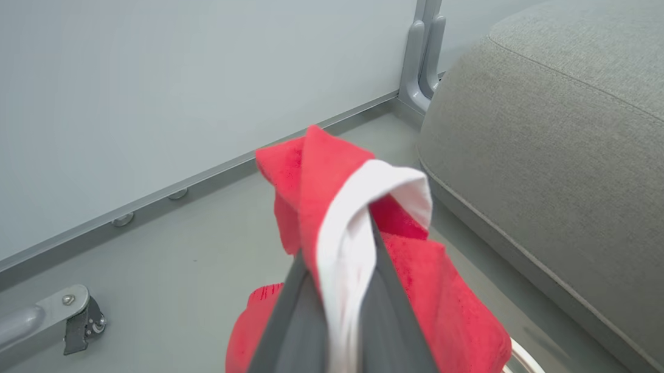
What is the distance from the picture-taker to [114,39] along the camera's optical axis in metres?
0.339

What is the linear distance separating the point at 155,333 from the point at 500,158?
541 mm

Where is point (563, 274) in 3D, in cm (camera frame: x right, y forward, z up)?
(29.2, 36.1, -11.1)

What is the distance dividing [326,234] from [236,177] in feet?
1.949

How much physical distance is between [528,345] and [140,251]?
0.646m

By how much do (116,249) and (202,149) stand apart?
0.789ft

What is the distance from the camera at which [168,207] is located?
1.902ft

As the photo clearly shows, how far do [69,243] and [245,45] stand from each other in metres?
0.479

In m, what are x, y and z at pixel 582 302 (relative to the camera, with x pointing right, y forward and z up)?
(0.312, 0.352, -0.145)

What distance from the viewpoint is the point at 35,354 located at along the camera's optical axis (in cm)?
40.5

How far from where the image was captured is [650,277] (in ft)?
0.902

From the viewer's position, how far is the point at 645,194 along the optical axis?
25.8 cm

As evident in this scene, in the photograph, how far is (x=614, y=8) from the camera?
0.354 meters

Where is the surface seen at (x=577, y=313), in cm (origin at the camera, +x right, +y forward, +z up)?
(32.9, 37.9, -17.1)

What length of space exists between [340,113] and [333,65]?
0.120 m

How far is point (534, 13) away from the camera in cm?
37.2

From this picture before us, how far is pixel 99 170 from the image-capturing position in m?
0.426

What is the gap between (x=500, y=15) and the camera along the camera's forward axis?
775mm

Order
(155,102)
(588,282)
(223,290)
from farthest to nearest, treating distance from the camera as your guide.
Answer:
(223,290)
(155,102)
(588,282)

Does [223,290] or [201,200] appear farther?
[201,200]

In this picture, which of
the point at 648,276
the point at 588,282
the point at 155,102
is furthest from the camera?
the point at 155,102

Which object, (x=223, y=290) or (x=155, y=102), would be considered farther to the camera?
(x=223, y=290)

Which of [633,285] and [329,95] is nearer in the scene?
[633,285]
